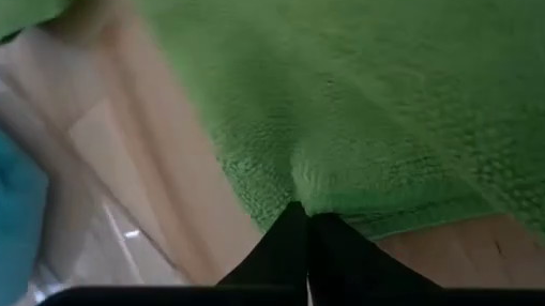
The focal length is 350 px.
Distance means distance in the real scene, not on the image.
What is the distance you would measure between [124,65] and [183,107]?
3.7 centimetres

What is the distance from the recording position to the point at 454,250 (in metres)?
0.095

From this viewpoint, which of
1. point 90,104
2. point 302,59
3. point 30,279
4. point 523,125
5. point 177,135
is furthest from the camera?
point 30,279

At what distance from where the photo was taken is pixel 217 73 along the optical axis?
0.124 metres

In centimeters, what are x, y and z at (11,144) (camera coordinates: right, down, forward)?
(-14.8, -0.4, 19.7)

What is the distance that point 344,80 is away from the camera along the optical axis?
10.2 cm

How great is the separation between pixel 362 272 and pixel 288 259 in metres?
0.014

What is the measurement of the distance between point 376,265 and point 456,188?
4.1 cm

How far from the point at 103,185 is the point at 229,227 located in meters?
0.079

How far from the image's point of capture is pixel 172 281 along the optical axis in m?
0.160

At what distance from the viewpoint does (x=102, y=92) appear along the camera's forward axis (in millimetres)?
161

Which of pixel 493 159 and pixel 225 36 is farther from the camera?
pixel 225 36

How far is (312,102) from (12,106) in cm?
19.3

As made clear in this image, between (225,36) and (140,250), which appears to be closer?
(225,36)

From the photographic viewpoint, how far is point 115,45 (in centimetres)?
15.1

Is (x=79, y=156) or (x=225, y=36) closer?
(x=225, y=36)

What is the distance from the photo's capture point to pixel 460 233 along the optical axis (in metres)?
0.094

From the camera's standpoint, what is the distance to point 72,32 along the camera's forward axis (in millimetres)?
165

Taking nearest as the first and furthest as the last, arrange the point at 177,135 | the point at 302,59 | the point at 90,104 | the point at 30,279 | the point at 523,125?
the point at 523,125 → the point at 302,59 → the point at 177,135 → the point at 90,104 → the point at 30,279

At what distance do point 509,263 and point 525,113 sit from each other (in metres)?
0.040

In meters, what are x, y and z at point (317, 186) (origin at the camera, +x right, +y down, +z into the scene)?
(0.014, 0.011, 0.109)

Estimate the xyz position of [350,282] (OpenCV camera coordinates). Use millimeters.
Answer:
(14, 24, 62)

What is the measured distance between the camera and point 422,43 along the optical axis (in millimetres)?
89
